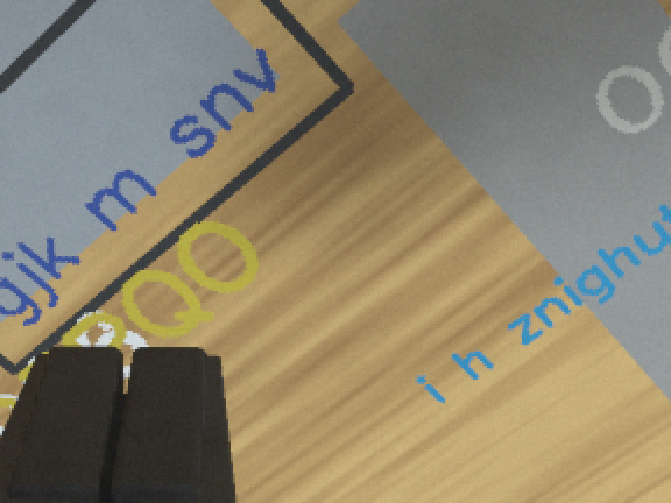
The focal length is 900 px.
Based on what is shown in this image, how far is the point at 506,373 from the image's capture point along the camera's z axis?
158 millimetres

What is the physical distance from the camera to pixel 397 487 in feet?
0.55

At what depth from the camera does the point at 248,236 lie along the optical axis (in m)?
0.14

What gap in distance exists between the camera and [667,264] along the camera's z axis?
0.15 m

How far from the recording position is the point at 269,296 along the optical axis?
0.14 m

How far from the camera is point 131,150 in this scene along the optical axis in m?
0.13

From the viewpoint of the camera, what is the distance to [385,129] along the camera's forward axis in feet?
0.44

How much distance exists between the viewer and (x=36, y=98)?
12.3cm

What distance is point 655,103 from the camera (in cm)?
13.7
